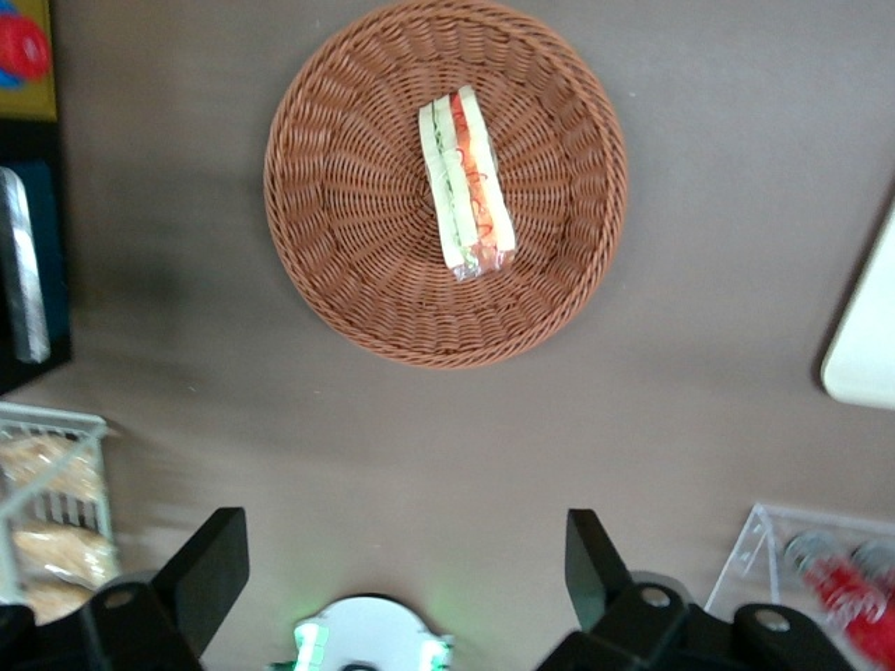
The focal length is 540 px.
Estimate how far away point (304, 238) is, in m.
0.48
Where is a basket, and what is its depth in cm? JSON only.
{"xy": [343, 266], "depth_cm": 50.7}
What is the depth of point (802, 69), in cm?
44.0
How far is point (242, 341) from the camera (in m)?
0.56
